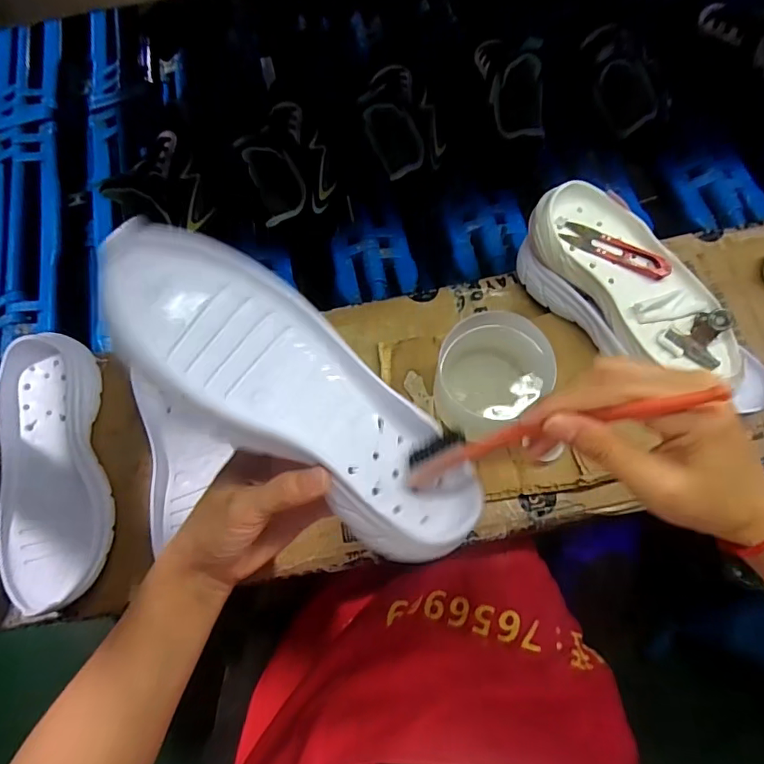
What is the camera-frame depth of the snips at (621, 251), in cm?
45.6
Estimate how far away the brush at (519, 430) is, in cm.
27.2
